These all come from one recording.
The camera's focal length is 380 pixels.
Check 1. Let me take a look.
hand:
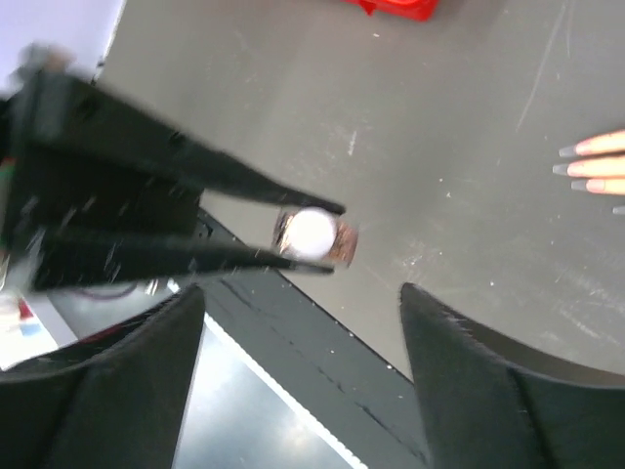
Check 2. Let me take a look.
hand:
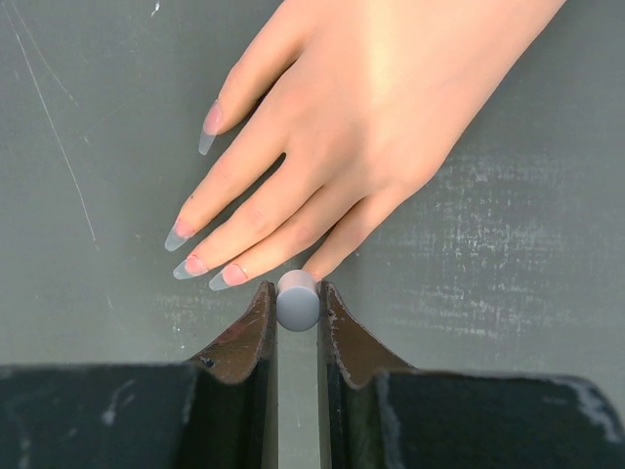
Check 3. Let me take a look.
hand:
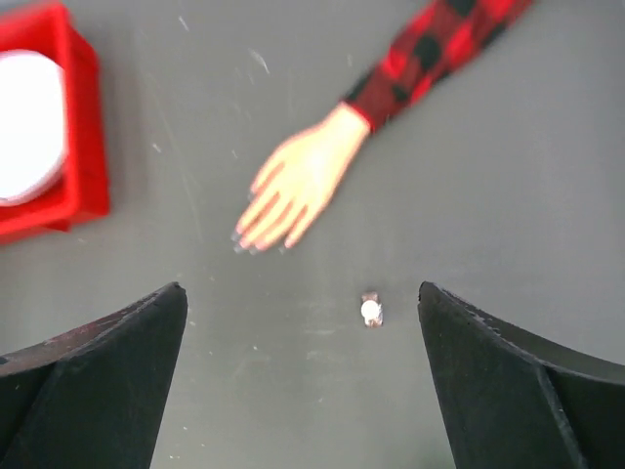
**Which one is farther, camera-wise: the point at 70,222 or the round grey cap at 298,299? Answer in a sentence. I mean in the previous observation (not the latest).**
The farther one is the point at 70,222.

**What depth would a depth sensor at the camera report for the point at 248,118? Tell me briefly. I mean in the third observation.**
About 49.3 cm from the camera.

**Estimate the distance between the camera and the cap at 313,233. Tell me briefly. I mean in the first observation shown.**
14.8 cm, roughly.

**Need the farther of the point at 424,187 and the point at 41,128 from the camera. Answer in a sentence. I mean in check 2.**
That would be the point at 41,128.

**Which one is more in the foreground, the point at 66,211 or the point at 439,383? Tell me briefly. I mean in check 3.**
Going with the point at 439,383.

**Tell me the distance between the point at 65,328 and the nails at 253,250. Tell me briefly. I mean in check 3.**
Around 27.3 cm.

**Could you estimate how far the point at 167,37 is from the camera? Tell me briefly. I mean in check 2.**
17.2 cm from the camera.

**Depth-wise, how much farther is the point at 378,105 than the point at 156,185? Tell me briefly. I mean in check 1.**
by 24.0 cm

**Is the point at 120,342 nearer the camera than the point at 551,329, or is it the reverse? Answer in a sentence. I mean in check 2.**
The point at 551,329 sits closer.

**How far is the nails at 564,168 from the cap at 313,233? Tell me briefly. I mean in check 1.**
Around 29.4 cm, point to point.

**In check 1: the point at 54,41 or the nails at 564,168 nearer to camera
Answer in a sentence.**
I'd say the nails at 564,168.

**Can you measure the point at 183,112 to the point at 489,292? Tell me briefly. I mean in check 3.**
Best guess: 44.0 cm.

